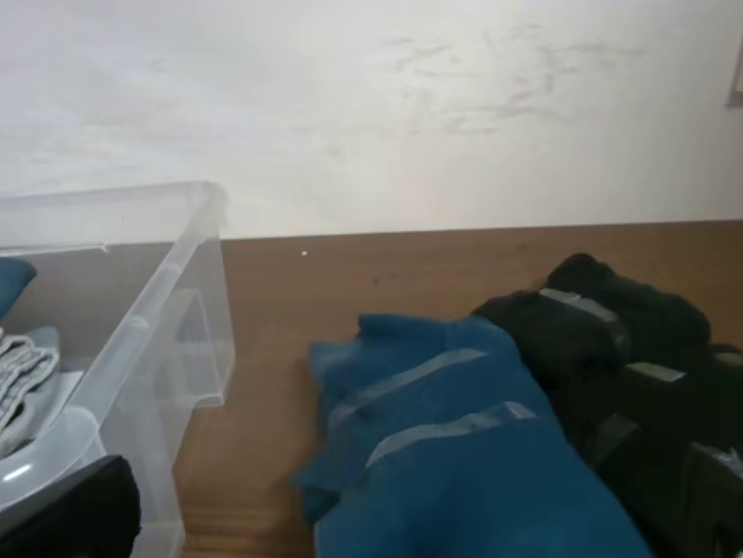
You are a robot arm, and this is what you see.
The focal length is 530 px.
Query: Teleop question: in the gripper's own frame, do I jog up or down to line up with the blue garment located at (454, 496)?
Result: down
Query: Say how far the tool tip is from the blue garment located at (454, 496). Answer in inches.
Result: 4.6
